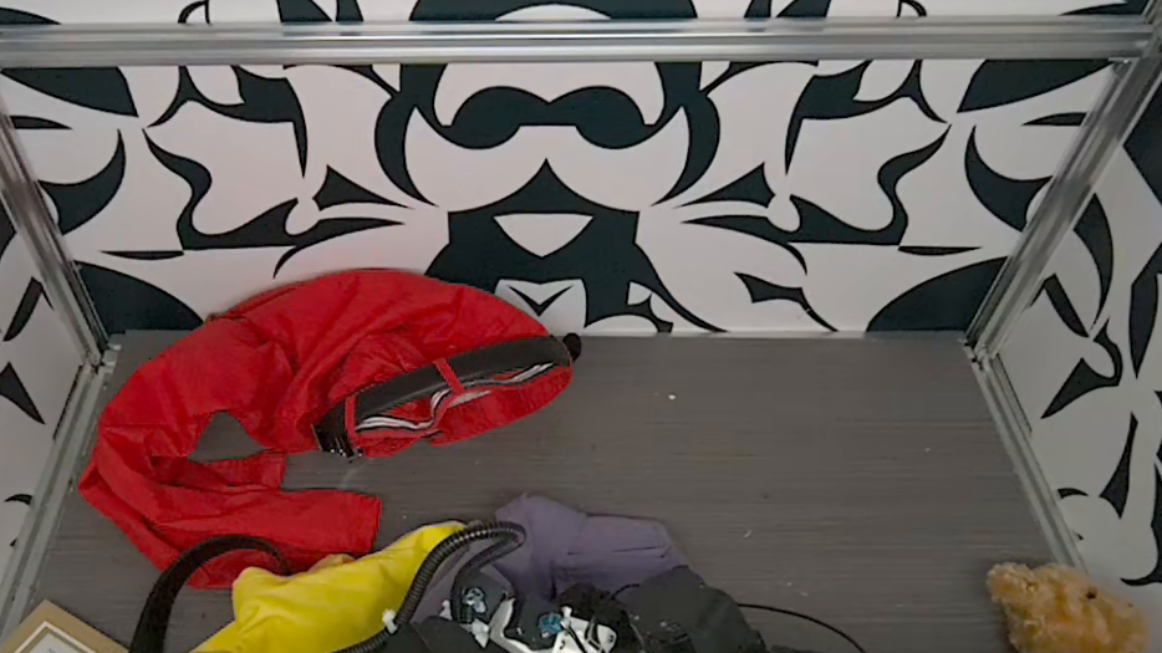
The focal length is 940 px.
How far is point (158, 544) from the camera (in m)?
0.995
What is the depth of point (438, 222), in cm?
113.3
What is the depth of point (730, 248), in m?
1.163
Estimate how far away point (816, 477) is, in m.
1.114
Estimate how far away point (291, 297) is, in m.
1.158
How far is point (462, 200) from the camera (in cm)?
111.3
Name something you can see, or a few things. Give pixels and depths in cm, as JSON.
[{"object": "brown teddy bear", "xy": [1080, 642], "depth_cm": 87.7}, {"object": "black belt in red trousers", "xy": [336, 432], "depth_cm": 103.1}]
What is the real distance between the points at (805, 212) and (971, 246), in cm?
21.7
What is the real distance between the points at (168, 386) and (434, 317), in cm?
30.7
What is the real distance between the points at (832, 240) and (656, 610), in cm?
72.1
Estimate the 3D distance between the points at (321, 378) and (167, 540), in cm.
24.1
